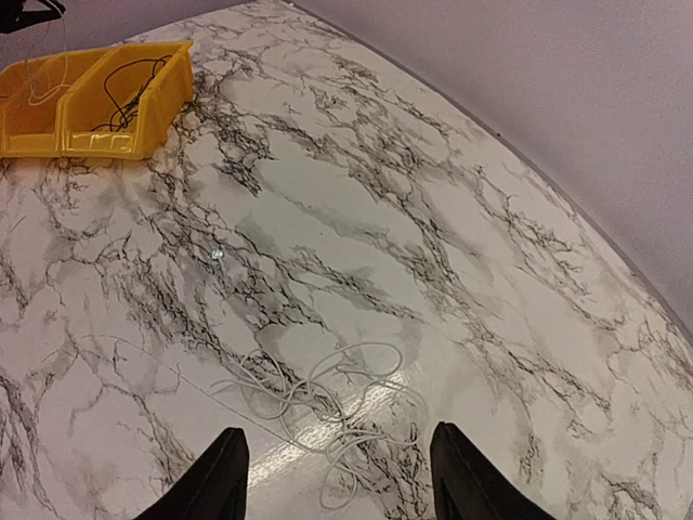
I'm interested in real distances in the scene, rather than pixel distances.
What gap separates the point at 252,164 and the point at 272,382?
0.767 ft

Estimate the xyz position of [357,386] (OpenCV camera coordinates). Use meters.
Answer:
(0.015, 0.097, 0.270)

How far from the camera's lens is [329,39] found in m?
0.581

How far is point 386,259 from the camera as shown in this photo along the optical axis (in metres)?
0.336

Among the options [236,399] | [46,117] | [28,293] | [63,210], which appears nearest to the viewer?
[236,399]

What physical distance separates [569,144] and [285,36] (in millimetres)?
494

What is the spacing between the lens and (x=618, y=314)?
323 mm

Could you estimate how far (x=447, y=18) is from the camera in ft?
1.461

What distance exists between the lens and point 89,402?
0.776ft

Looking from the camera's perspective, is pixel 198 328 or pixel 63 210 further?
pixel 63 210

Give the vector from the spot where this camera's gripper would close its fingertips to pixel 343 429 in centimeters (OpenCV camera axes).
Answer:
(0.3, 7.3, 15.8)

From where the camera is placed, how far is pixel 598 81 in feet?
1.052

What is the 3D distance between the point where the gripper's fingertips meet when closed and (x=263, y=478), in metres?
0.176

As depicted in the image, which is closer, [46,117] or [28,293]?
[28,293]

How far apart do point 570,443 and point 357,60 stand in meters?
0.581

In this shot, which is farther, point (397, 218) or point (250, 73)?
point (250, 73)

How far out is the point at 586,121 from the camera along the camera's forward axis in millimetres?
361

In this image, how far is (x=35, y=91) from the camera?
37.5cm

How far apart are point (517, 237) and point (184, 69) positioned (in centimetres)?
44.0

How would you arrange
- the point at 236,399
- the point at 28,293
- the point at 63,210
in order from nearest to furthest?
the point at 236,399
the point at 28,293
the point at 63,210

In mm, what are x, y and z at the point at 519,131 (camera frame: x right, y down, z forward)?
(249, -172, 451)

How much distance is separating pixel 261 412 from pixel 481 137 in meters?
0.421

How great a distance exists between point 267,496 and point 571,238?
0.400 metres

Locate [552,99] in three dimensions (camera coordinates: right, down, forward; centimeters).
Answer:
(26.7, -19.6, 38.3)

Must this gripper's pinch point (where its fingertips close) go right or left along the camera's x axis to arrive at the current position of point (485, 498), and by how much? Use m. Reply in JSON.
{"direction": "right", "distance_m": 0.027}

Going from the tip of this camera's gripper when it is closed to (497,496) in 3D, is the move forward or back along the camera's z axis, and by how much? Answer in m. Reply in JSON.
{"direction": "back", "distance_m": 0.036}

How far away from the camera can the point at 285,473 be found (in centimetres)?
23.0
